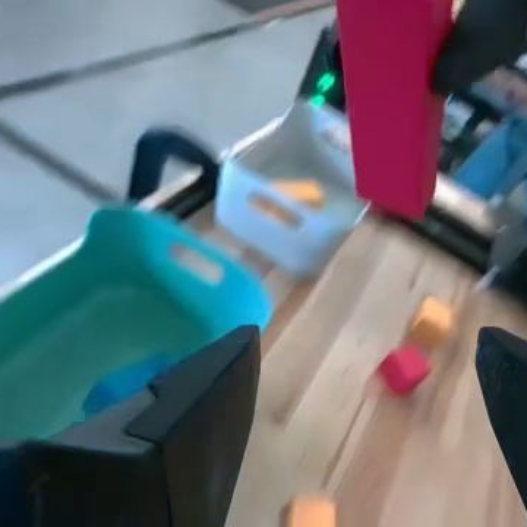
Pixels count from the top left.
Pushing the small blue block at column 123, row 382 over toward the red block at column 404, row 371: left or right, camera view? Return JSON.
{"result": "right"}
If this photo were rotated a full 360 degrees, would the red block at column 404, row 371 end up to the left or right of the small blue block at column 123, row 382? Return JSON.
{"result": "right"}
